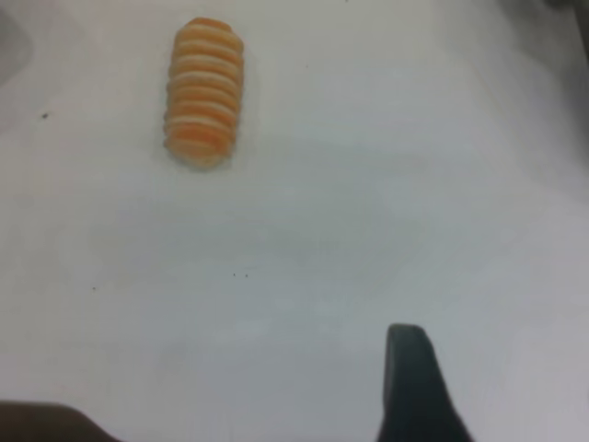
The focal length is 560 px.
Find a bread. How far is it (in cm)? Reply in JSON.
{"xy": [205, 87], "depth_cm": 47.0}
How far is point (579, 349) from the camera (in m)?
0.43
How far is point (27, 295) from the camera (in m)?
0.43
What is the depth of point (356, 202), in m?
0.48
